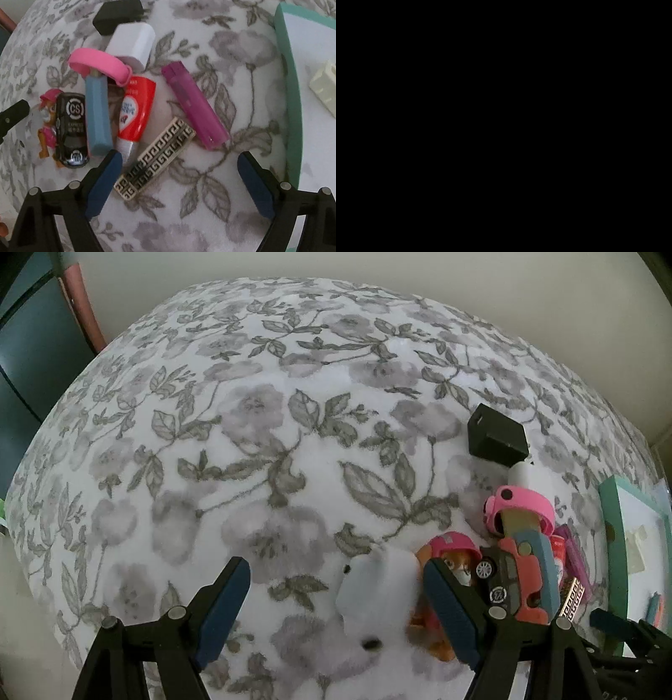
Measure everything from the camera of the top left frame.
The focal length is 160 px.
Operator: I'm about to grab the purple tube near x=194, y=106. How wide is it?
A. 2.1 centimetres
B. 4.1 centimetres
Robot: A
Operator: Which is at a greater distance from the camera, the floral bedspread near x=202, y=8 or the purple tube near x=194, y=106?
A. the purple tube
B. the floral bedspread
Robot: B
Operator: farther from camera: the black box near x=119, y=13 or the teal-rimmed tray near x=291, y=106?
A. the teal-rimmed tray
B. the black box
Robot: B
